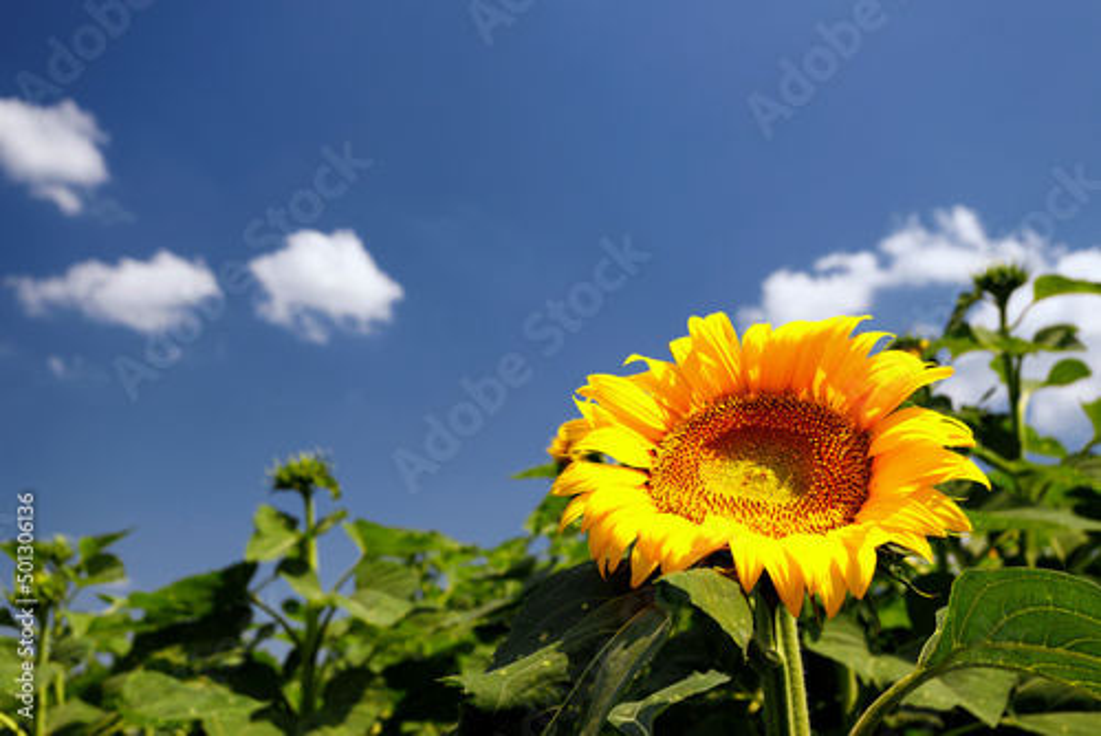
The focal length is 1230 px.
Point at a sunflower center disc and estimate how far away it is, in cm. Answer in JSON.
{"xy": [765, 466], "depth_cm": 75.9}
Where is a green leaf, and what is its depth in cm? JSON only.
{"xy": [571, 644], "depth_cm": 64.1}
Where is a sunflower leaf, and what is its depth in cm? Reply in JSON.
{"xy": [712, 600], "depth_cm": 60.0}
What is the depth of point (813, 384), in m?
0.784
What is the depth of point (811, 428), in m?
0.779
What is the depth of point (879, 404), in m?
0.736
